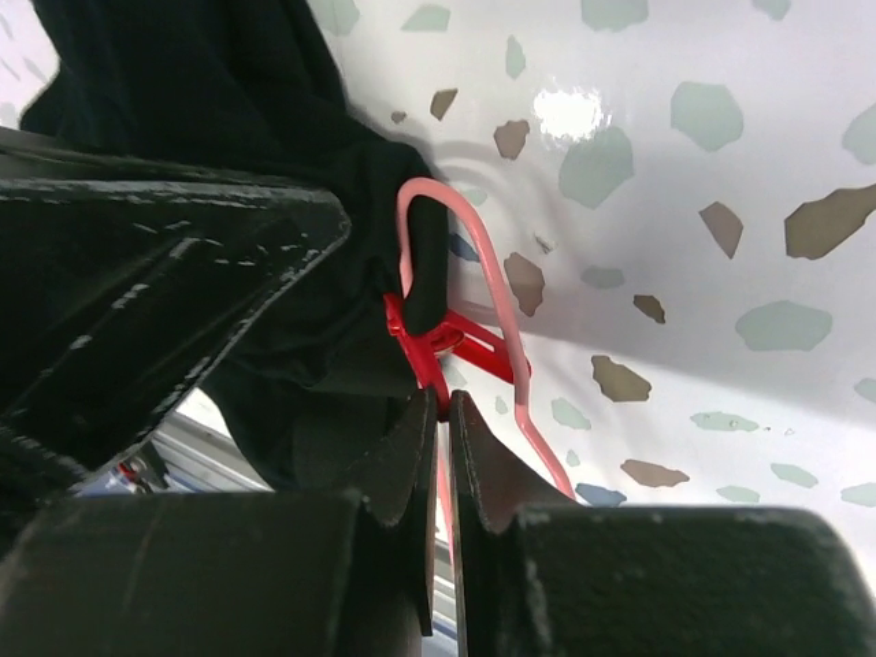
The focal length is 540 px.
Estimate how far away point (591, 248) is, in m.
0.141
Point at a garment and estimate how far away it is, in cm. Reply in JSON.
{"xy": [211, 82], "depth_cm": 14.4}
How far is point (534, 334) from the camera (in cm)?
16.8
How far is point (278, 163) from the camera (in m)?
0.151
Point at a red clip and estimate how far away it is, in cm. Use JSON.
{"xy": [457, 334], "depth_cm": 16.4}
